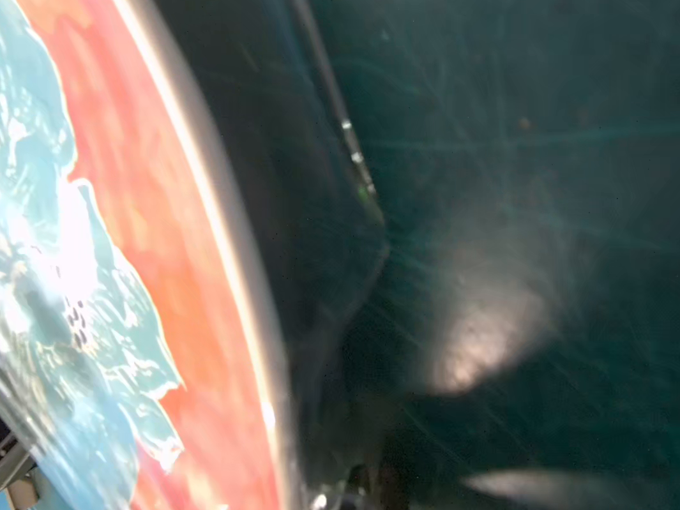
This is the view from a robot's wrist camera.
Compute the norm of the vector from the surface at (34, 243) to the surface at (475, 389).
5.8 inches.
Compute the norm of the vector from the surface at (214, 417) to the surface at (215, 442).
0.3 inches.
Compute the norm of the vector from the surface at (55, 394) to the surface at (464, 268).
7.0 inches.
Can you tell how far the surface at (55, 394) is from the camera?
6.9 inches.
Camera distance of the surface at (464, 268)?
2.6 inches.
distance from camera to the surface at (460, 338)?
2.8 inches.
Tell me the distance from the viewpoint to the surface at (475, 389).
2.8 inches.
